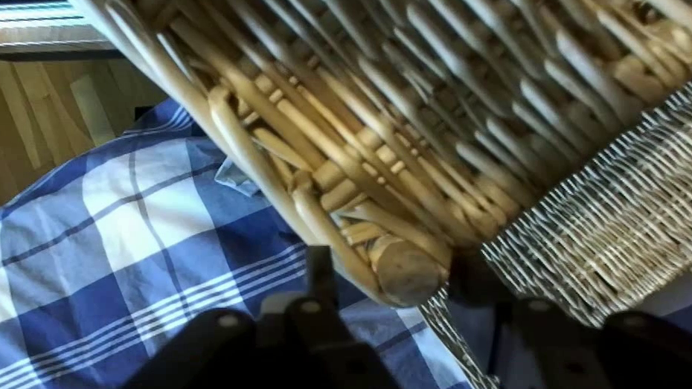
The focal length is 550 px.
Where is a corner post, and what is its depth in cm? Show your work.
Pixel: (409, 272)
Opposite edges: (377, 244), (430, 297)
Size in the image = sqrt((430 - 377)^2 + (297 - 244)^2) = 75 px
Real size: about 2.3 cm
Distance from the camera = focal length * real size / size in the image = 550 * 2.3 / 75 = 16.9 cm
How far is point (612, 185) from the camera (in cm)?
54.4
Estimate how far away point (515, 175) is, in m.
0.173
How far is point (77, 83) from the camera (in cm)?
151.7
